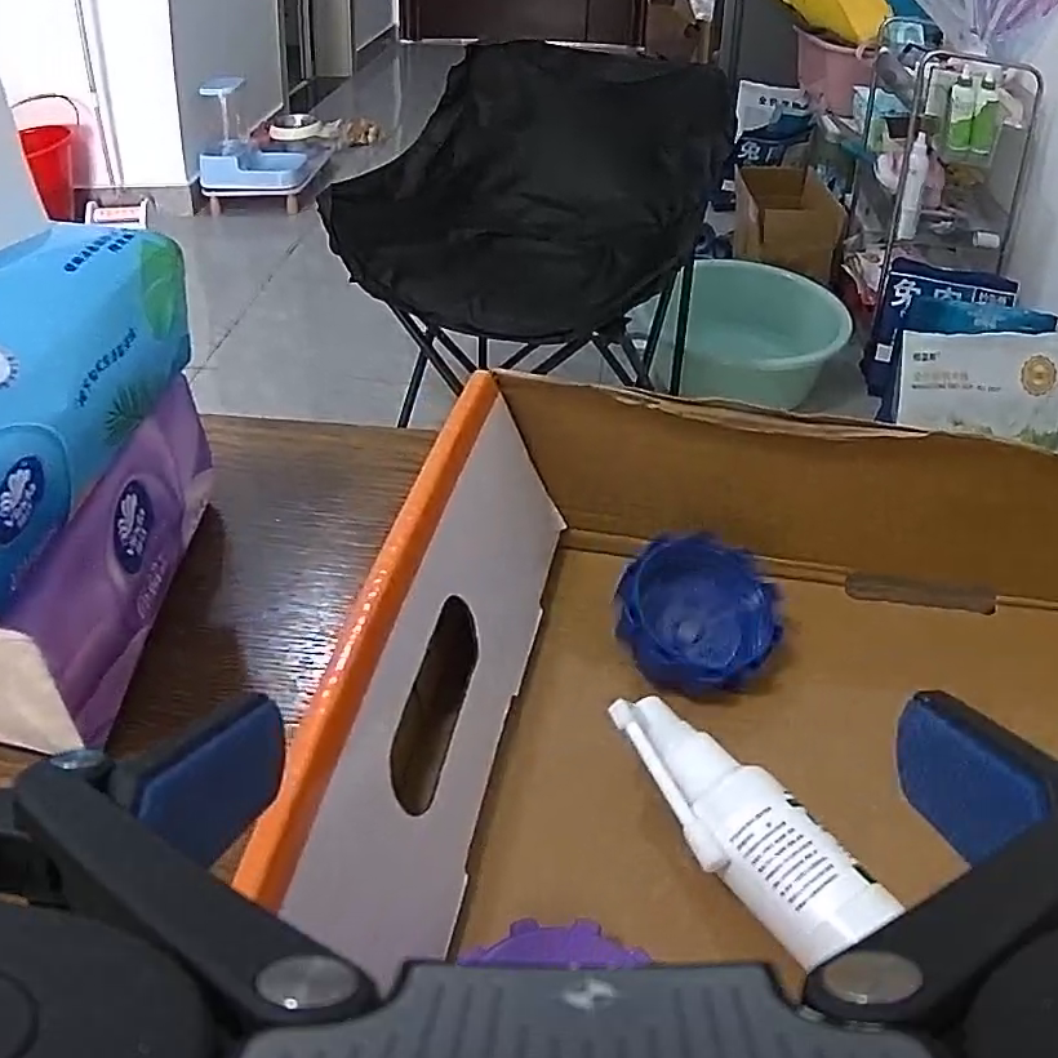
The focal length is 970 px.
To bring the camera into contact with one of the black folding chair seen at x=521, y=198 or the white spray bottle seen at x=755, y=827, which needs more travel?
the black folding chair
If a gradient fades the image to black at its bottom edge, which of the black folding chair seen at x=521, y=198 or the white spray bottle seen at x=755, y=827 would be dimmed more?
the white spray bottle
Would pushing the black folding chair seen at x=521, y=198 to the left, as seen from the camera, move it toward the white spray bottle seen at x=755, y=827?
no
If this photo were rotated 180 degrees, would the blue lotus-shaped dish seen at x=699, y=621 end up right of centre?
no
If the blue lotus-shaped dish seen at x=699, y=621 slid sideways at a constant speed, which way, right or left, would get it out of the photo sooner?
right
